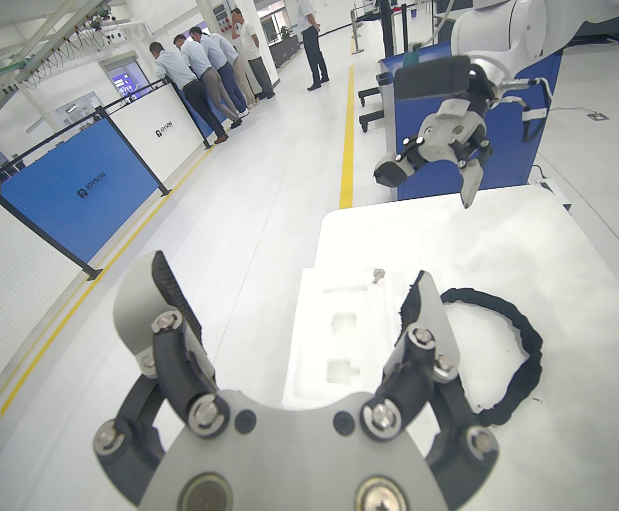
Input: What's the distance to the spot at pixel (61, 58) from the camera position? A rough figure will do.
Output: ~4.1 metres.
Input: In this image, which is closer: the spot at pixel (508, 160) or the spot at pixel (351, 35)?
Output: The spot at pixel (508, 160).
Input: From the camera, how far is the spot at pixel (366, 375)? A rough figure will do.
Output: ~0.4 metres.
Input: Find the distance between the spot at pixel (363, 154) and the camera. A rough figure will do.
Output: ~2.1 metres.
Input: How far from the camera would you say the spot at pixel (455, 305) is? A rough figure will do.
Output: ~0.4 metres.
